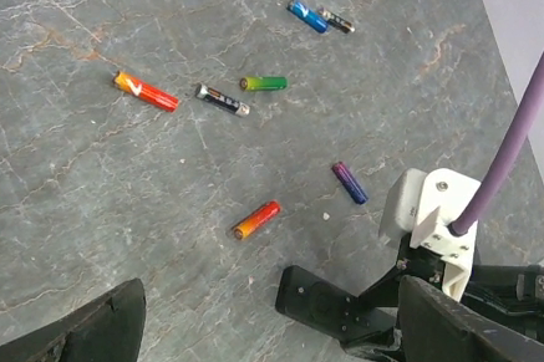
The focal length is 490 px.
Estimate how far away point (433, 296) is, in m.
0.127
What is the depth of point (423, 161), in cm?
52.4
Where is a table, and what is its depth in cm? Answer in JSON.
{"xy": [21, 116], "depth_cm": 27.4}
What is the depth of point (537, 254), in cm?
65.5
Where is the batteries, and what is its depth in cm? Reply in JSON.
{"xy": [223, 100], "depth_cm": 35.7}
